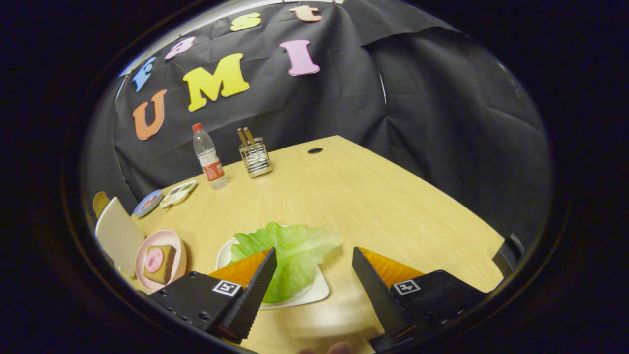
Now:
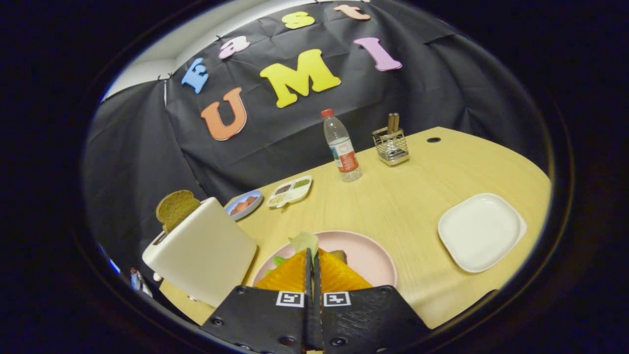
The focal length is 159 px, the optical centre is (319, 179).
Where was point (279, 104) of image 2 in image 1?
[190, 108]
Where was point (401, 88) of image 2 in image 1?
[313, 94]
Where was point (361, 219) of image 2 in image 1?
[198, 224]
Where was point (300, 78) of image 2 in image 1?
[213, 82]
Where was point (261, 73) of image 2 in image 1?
[184, 77]
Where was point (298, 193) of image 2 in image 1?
[179, 196]
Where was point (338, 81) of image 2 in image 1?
[246, 87]
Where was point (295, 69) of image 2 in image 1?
[212, 73]
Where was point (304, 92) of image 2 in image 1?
[214, 97]
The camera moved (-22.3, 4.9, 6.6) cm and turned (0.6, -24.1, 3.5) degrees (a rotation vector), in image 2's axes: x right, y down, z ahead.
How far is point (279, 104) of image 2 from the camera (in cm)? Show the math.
Match in image 1: (190, 108)
Lens distortion: too large to triangulate
Estimated depth ≈ 71.8 cm
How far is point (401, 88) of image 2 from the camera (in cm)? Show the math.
Match in image 1: (313, 94)
Lens distortion: too large to triangulate
Estimated depth ≈ 62.1 cm
